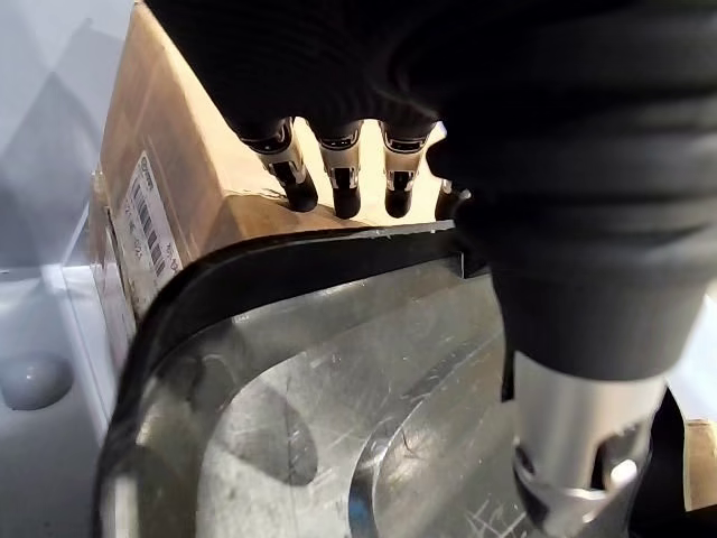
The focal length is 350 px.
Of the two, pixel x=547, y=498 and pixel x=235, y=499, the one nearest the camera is pixel x=547, y=498.
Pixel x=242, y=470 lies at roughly 10.8 cm from the camera.
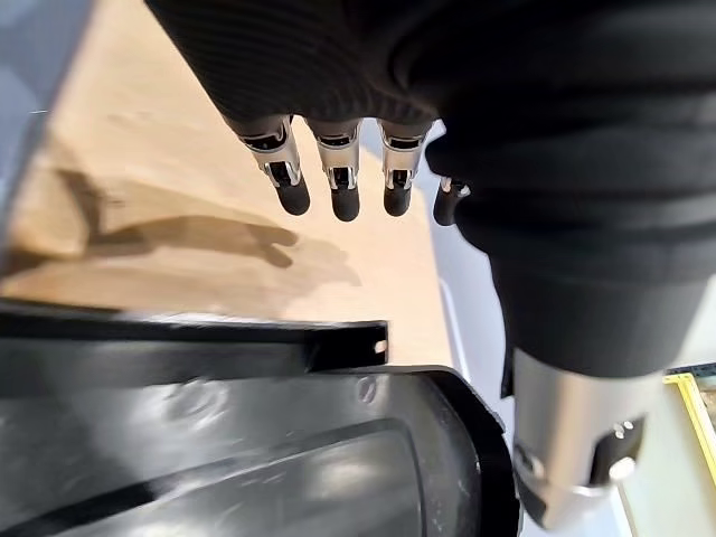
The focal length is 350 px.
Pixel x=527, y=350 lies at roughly 6.6 cm from the camera.
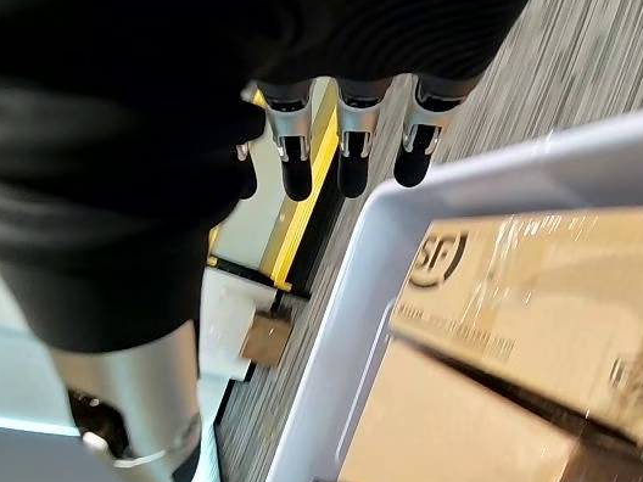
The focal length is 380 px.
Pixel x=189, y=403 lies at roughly 7.5 cm from the camera.
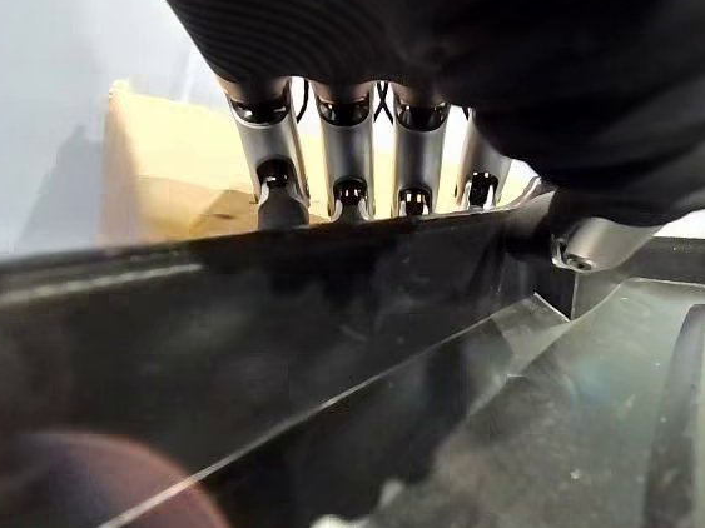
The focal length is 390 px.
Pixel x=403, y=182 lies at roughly 14.8 cm from the camera.
